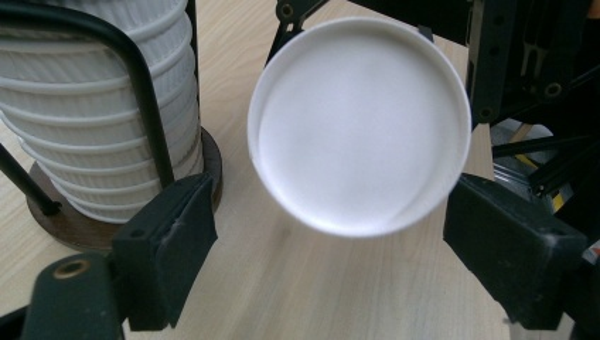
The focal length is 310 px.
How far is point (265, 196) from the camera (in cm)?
21.0
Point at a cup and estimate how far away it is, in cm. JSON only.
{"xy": [360, 123], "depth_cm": 8.5}
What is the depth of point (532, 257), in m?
0.061
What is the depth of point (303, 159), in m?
0.086
